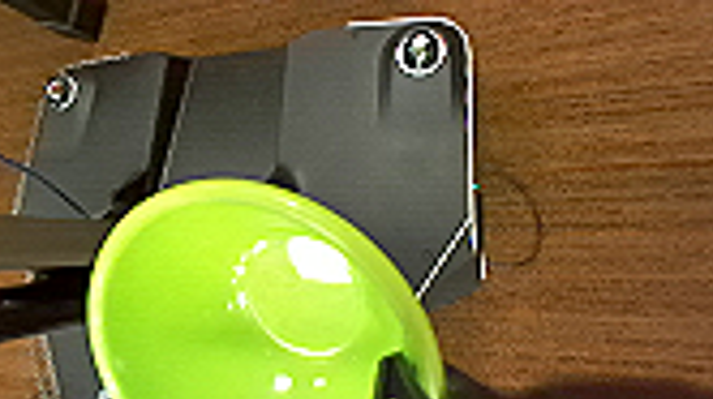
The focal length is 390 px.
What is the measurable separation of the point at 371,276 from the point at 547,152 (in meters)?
0.543

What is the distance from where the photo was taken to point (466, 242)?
1.357 feet

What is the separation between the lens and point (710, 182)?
1.880 ft

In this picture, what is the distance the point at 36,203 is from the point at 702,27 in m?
1.021

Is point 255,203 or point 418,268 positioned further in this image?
point 418,268

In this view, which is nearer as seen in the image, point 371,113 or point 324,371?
point 324,371

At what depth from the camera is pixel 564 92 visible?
578mm

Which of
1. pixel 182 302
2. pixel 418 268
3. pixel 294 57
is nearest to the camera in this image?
pixel 182 302

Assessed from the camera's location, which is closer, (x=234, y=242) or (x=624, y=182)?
(x=234, y=242)

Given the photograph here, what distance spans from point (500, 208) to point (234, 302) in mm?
462

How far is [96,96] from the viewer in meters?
0.591

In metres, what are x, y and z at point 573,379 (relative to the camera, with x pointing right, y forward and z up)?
(0.327, 0.584, -0.273)

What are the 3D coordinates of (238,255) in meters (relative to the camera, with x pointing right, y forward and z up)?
(-0.049, 0.163, -0.023)

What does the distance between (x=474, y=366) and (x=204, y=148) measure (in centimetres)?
53.8

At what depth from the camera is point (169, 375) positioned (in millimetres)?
142

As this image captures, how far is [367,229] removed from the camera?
436 mm

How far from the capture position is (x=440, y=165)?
1.417 feet

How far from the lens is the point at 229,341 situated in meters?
0.160

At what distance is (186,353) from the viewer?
0.488 feet

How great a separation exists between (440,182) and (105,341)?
0.352 metres

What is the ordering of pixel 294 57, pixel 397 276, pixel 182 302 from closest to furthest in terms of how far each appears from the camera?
pixel 397 276 < pixel 182 302 < pixel 294 57

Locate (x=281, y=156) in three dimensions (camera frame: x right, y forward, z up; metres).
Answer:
(-0.094, 0.485, 0.054)

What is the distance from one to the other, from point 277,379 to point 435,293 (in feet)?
0.970
